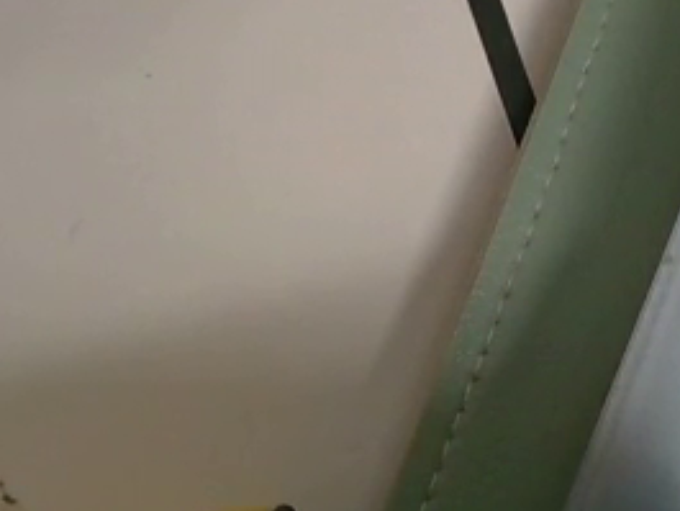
how far away is the surface at (568, 229) from the surface at (406, 55)
Use cm. Number only. 2.6
Estimate the distance between the camera and the surface at (109, 234). Use cm. Number only. 10.3
Please tell me the depth of the surface at (406, 55) as seen from the camera. Use cm. Number only. 11.0
What depth would a depth sensor at the camera report for the surface at (442, 206), in cm? Number only. 10.8
If I'm looking through this camera, how far away is the surface at (224, 106), in cm? Number only. 10.7
